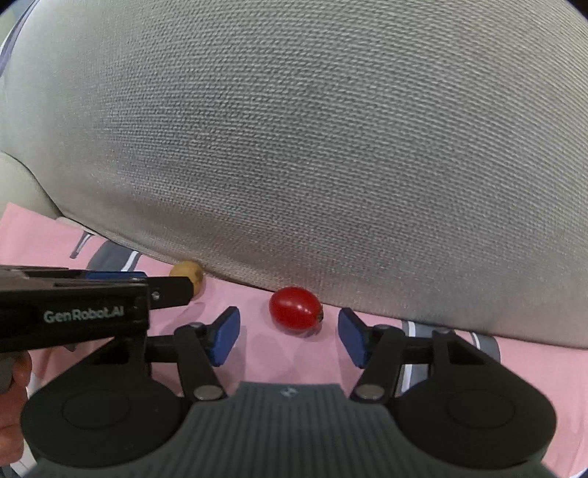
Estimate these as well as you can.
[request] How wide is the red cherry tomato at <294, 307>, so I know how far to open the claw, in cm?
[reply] about 3.2 cm
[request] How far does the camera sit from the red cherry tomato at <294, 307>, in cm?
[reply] about 16.0 cm
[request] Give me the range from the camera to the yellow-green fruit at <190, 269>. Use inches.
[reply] about 7.2 in
